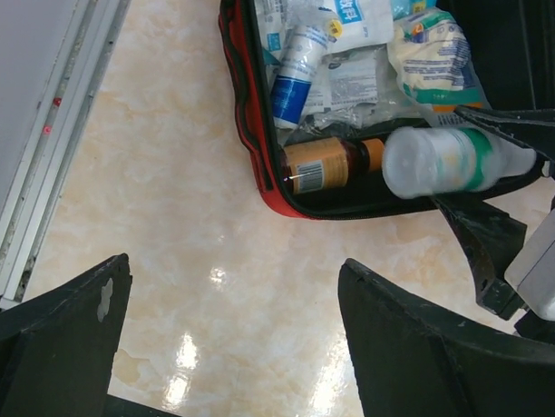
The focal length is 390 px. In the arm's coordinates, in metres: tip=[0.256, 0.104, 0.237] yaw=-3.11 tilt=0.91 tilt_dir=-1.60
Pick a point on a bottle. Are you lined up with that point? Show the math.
Bottle: at (441, 161)
Spot straight below the gripper: (212, 248)
Error right in the picture ~ 0.143 m
Error up in the picture ~ 0.060 m
Picture right, in the arm's axes = (cos(yaw), sin(yaw)) = (cos(-3.11), sin(-3.11)) = (-1.000, -0.032)
Picture up, in the arm's axes = (-sin(yaw), cos(yaw)) = (0.032, -1.000)
Move = error right * picture right + error up * picture up = 0.143 * (-1.000, -0.032) + 0.060 * (0.032, -1.000) = (-0.141, -0.065) m
New position = tip + move = (0.256, 0.104) + (-0.141, -0.065) = (0.115, 0.039) m
Distance to move = sqrt((-0.141)**2 + (-0.065)**2) = 0.155 m
Lined up (within 0.02 m)? 0.155 >= 0.02, so no
